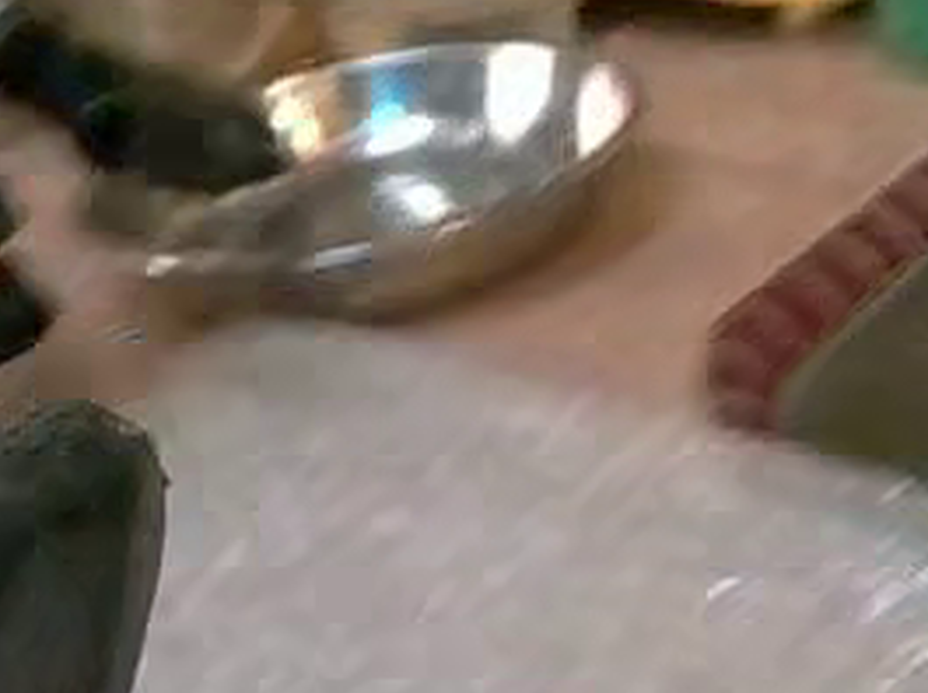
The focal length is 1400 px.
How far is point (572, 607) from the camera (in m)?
0.221
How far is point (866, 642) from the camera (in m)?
0.200
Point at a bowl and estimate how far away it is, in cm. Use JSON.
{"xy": [449, 155], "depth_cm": 43.3}
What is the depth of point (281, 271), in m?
0.337
